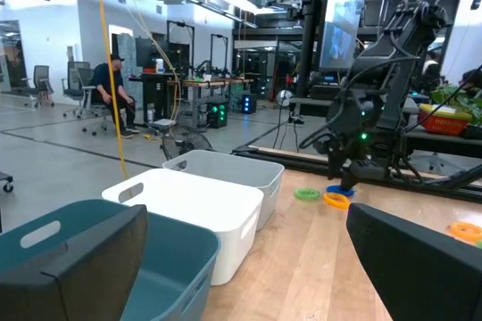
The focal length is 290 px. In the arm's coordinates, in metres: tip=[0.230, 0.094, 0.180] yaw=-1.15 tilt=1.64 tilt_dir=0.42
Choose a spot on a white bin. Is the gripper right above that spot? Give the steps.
White bin: at (214, 204)
Where the gripper would land: below the image
Offset right in the image ≈ -0.012 m
Offset up in the image ≈ 0.316 m
Image right, in the arm's axes = (cos(yaw), sin(yaw)) = (cos(-1.15), sin(-1.15)) = (0.408, -0.913)
Image up, in the arm's axes = (-sin(yaw), cos(yaw)) = (0.913, 0.408)
Move = offset right · image right + offset up · image up = -0.012 · (0.408, -0.913) + 0.316 · (0.913, 0.408) = (0.284, 0.140) m
New position = tip + move = (0.230, 0.094) + (0.284, 0.140) = (0.514, 0.234) m
Length of the move = √(0.284² + 0.140²) = 0.317 m
Lined up (within 0.02 m)? 0.317 ≥ 0.02, so no
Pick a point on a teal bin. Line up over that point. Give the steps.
Teal bin: at (169, 292)
Where the gripper would land: below the image
Offset right in the image ≈ -0.060 m
Offset up in the image ≈ 0.169 m
Image right, in the arm's axes = (cos(yaw), sin(yaw)) = (cos(-1.15), sin(-1.15)) = (0.408, -0.913)
Image up, in the arm's axes = (-sin(yaw), cos(yaw)) = (0.913, 0.408)
Move = offset right · image right + offset up · image up = -0.060 · (0.408, -0.913) + 0.169 · (0.913, 0.408) = (0.130, 0.124) m
New position = tip + move = (0.230, 0.094) + (0.130, 0.124) = (0.360, 0.218) m
Length of the move = √(0.130² + 0.124²) = 0.180 m
Lined up before moving (within 0.02 m)? 0.180 ≥ 0.02, so no
